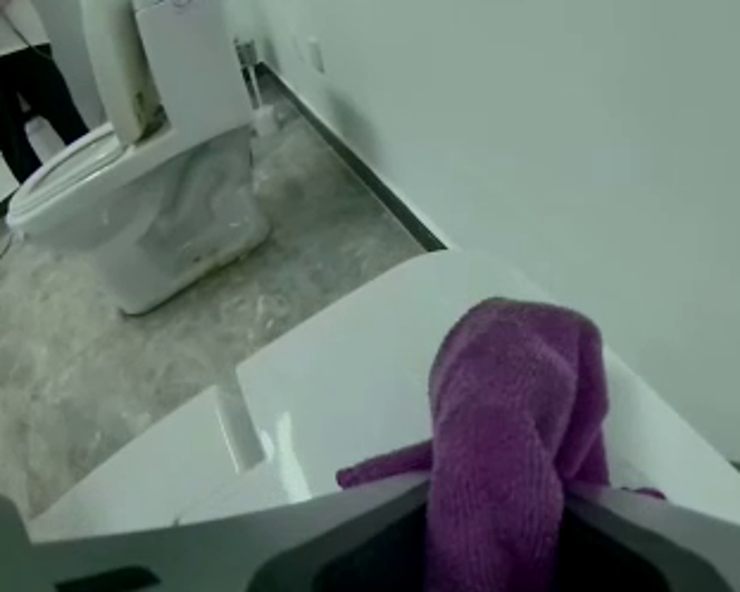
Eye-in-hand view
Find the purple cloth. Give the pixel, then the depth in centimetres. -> (500,474), 7 cm
